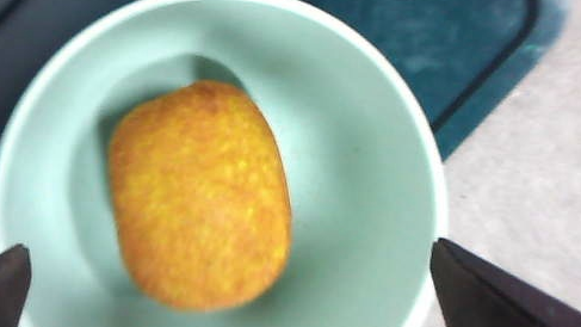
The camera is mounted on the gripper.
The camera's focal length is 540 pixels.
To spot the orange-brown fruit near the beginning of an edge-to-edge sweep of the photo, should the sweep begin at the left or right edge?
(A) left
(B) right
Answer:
(A) left
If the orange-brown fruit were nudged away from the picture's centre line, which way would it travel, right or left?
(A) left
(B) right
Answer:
(A) left
